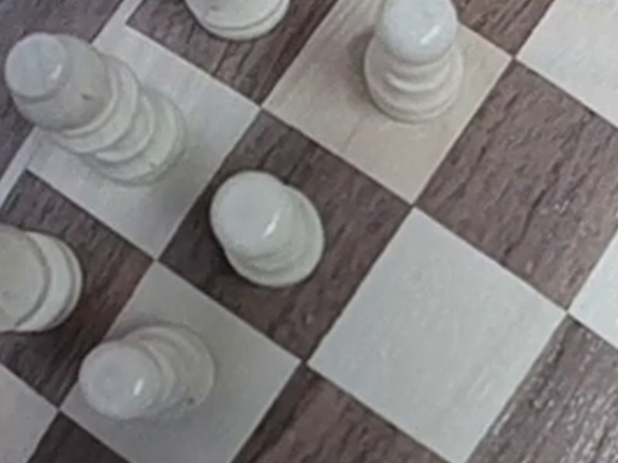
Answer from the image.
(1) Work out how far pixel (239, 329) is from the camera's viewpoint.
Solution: About 12.7 cm
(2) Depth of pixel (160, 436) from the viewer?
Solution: About 12.7 cm
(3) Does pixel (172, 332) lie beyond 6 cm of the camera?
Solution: Yes
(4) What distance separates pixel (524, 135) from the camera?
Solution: About 12.6 cm
